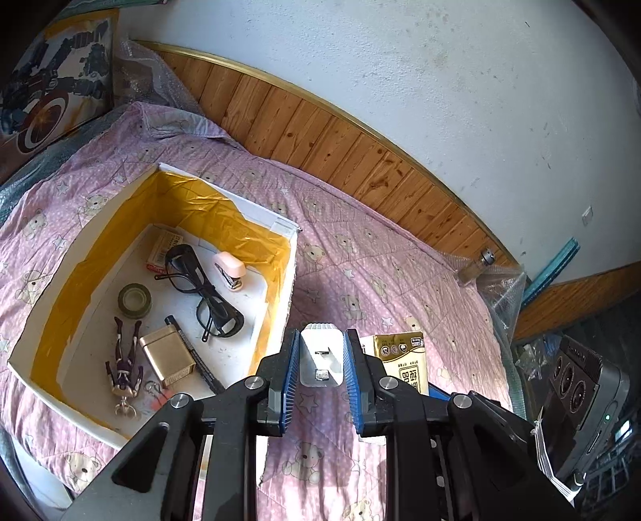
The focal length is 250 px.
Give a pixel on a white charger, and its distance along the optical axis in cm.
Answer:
(320, 353), 10.8 cm

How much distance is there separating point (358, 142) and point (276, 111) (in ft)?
0.768

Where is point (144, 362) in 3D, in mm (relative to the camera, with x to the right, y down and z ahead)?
(-200, 103, 215)

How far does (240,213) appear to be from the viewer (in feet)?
1.007

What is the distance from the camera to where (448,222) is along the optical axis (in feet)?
2.436

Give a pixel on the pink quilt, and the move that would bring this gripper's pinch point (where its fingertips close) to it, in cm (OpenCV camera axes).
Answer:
[400,256], offset (23.0, -7.8, 54.8)

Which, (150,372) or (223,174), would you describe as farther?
(223,174)

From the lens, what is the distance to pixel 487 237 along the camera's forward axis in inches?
30.11

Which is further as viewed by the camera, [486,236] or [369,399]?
[486,236]

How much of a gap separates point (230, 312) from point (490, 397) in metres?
0.703

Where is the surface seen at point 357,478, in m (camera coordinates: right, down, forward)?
(0.051, 0.283, 0.246)

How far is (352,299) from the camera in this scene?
0.465 metres

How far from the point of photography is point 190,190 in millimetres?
281

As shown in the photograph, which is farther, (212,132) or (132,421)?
(212,132)

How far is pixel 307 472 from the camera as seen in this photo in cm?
22.8

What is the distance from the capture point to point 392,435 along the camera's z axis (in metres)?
0.054

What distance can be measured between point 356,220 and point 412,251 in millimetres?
222

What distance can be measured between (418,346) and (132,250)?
0.361 metres

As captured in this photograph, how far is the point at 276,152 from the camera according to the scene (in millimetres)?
620
